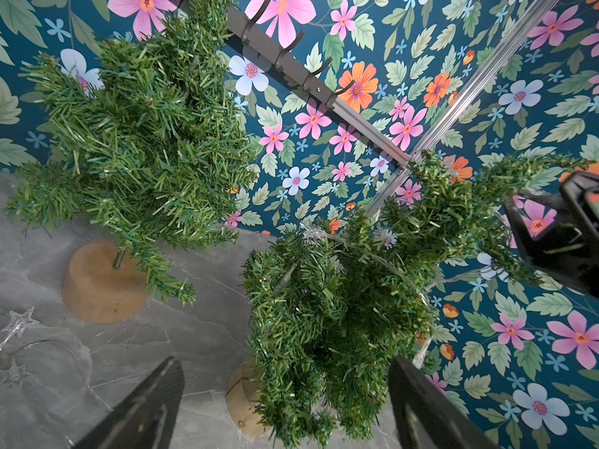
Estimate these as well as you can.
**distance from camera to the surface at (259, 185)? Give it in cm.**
I'd say 69.1 cm.

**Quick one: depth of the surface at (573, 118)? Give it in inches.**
24.0 in or so.

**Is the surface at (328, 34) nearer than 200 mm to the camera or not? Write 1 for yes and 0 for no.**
0

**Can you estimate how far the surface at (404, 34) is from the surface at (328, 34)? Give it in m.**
About 0.196 m, straight-line.

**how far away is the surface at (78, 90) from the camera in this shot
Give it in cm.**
It's about 21.2 cm away.

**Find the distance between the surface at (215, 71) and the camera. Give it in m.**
Looks like 0.247 m.

